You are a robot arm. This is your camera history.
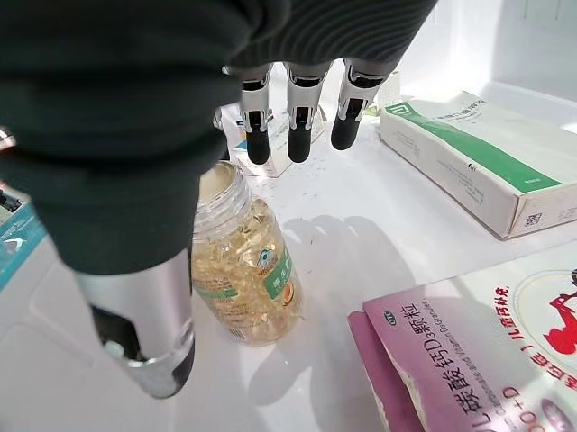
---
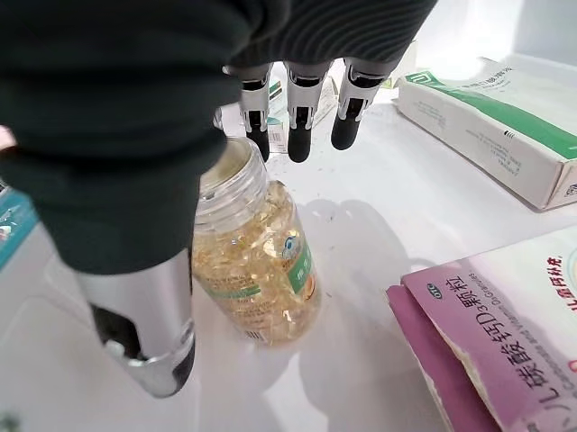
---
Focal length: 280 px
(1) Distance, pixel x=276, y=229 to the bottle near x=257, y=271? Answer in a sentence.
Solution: The 3D distance between pixel x=276, y=229 and the bottle near x=257, y=271 comes to 19 millimeters.
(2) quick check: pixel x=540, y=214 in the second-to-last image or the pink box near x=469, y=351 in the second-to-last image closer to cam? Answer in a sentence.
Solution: Of pixel x=540, y=214 in the second-to-last image and the pink box near x=469, y=351 in the second-to-last image, the camera is closer to the pink box near x=469, y=351 in the second-to-last image.
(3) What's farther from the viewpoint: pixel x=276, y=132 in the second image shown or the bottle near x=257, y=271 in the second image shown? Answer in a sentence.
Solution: In terms of distance to the camera, between pixel x=276, y=132 in the second image shown and the bottle near x=257, y=271 in the second image shown the larger belongs to pixel x=276, y=132 in the second image shown.
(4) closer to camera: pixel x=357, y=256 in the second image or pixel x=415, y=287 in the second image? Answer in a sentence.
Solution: Comparing how far pixel x=357, y=256 in the second image and pixel x=415, y=287 in the second image are from the camera, the nearer is pixel x=415, y=287 in the second image.
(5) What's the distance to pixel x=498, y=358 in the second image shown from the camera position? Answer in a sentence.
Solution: Pixel x=498, y=358 in the second image shown has a depth from the camera of 91 millimeters.
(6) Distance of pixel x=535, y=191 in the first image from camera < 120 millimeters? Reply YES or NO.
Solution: NO
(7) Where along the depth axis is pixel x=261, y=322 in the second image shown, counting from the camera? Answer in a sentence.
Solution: The camera sees pixel x=261, y=322 in the second image shown at a depth of 130 millimeters.
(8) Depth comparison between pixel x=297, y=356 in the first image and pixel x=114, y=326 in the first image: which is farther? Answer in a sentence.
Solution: Looking at pixel x=297, y=356 in the first image and pixel x=114, y=326 in the first image, the one further back is pixel x=297, y=356 in the first image.
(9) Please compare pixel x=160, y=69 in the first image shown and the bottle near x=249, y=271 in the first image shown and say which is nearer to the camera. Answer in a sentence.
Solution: Depth-wise, of pixel x=160, y=69 in the first image shown and the bottle near x=249, y=271 in the first image shown, the nearer is pixel x=160, y=69 in the first image shown.
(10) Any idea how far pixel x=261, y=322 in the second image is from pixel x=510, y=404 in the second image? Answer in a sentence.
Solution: A string stretched from pixel x=261, y=322 in the second image to pixel x=510, y=404 in the second image would measure 92 millimeters.
